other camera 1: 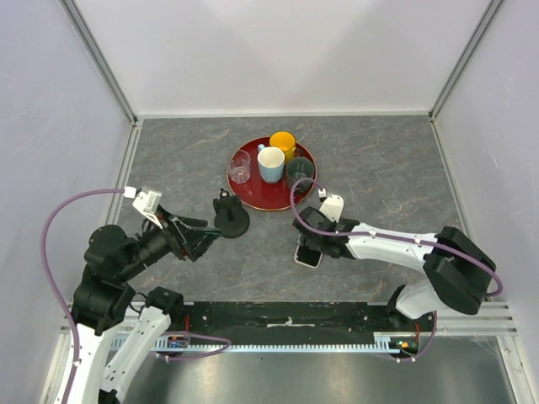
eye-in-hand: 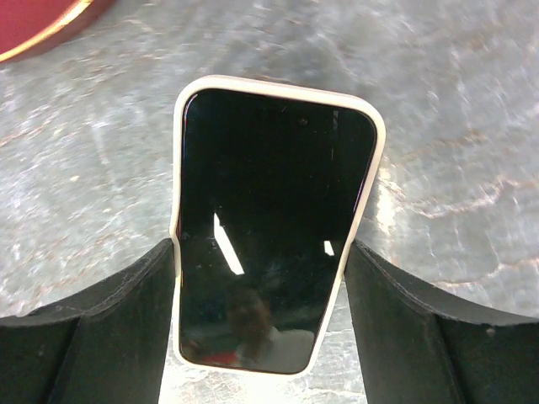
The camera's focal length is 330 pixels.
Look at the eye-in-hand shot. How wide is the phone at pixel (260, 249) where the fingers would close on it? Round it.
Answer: roughly 7 cm
